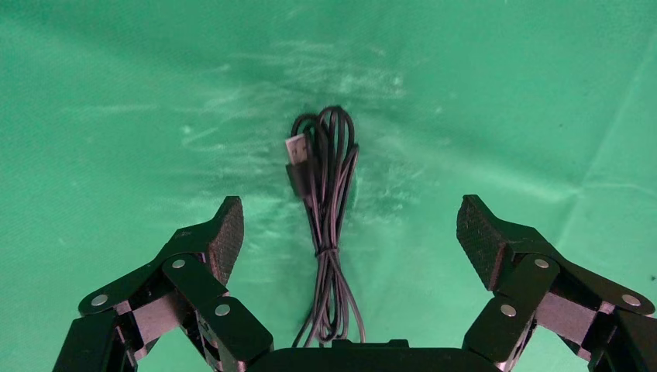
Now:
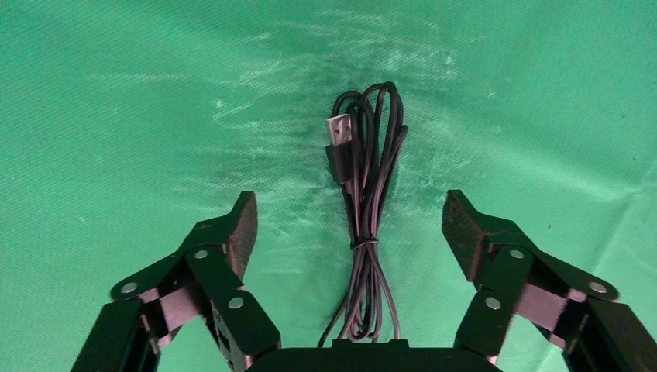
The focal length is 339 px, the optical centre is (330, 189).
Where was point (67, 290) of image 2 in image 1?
[49, 308]
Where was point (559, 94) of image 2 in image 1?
[501, 107]
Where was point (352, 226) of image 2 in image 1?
[315, 236]
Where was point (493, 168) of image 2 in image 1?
[445, 177]
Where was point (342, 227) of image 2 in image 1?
[307, 237]
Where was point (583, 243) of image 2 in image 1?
hidden
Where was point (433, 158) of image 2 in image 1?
[389, 170]
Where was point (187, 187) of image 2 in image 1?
[160, 206]
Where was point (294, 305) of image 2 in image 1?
[267, 312]
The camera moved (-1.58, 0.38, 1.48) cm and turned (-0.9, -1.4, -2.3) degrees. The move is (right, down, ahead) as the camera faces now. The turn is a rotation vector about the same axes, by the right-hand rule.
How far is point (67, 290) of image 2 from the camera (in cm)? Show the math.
Same point in image 1: (49, 308)
Lens distortion: small
With the camera's turn undone = (49, 308) rotated by (0.9, 1.4, 2.3) degrees = (60, 289)
Shift in x = 60 - 67 = -7 px, too small to triangulate
Estimated depth ≈ 17.2 cm
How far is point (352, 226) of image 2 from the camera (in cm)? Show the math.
Same point in image 1: (315, 236)
Lens distortion: small
With the camera's turn undone = (315, 236) rotated by (0.9, 1.4, 2.3) degrees = (322, 230)
Shift in x = 322 - 352 = -30 px
Pixels from centre = 322 - 330 = -8 px
Depth = (focal length * move right - pixels from centre * move ahead) / shift = (339 * (-1.58) - (-8) * 1.48) / (-30) = (-535.62 - (-11.84)) / (-30) = -523.78 / (-30) = 17.5 cm
